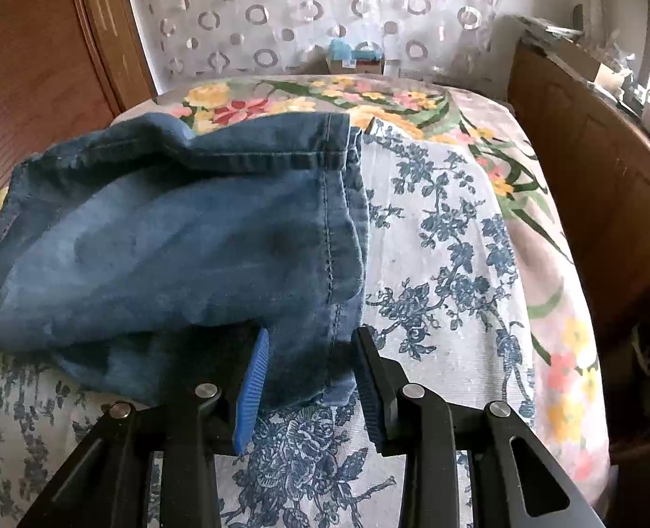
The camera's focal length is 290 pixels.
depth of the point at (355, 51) Estimated at 138.7 cm.
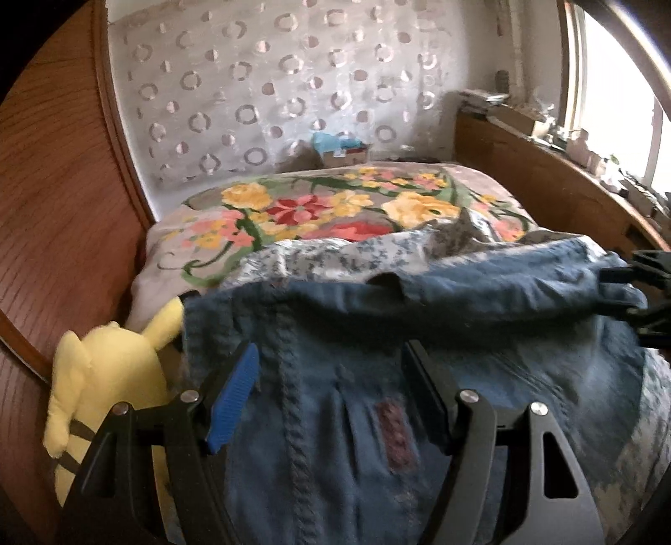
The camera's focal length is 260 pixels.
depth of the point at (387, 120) Estimated at 157.6 cm.
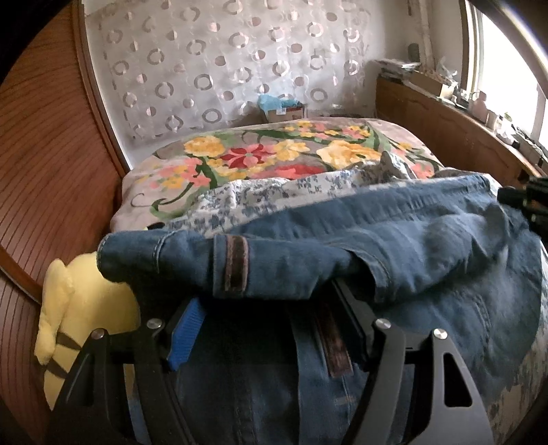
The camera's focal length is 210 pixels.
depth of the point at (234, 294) Estimated at 10.0 cm.
